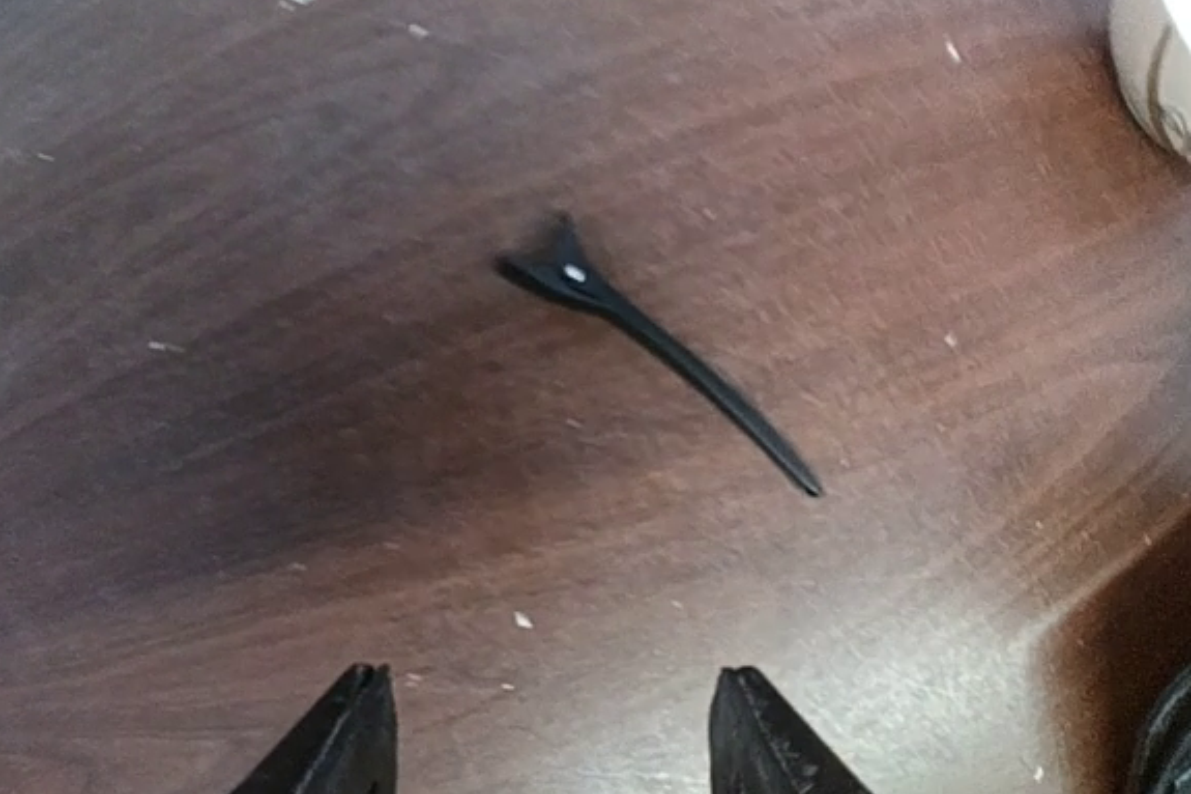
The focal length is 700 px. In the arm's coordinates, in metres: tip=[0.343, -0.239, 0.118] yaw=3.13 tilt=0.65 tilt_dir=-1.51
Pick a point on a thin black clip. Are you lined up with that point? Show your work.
Thin black clip: pixel (562, 274)
Spot straight below the gripper: (573, 603)
Gap right in the image ≈ -0.002 m
Gap up in the image ≈ 0.094 m
Image right, in the arm's axes = (cos(yaw), sin(yaw)) = (cos(3.13), sin(3.13)) = (-1.000, 0.012)
Image up, in the arm's axes = (-sin(yaw), cos(yaw)) = (-0.012, -1.000)
Move = gap right · image right + gap up · image up = -0.002 · (-1.000, 0.012) + 0.094 · (-0.012, -1.000) = (0.001, -0.094) m
Goal = tip + move = (0.343, -0.239) + (0.001, -0.094) = (0.344, -0.333) m
Length of the move = √(0.001² + (-0.094)²) = 0.094 m
Lined up (within 0.02 m)? 0.094 ≥ 0.02, so no
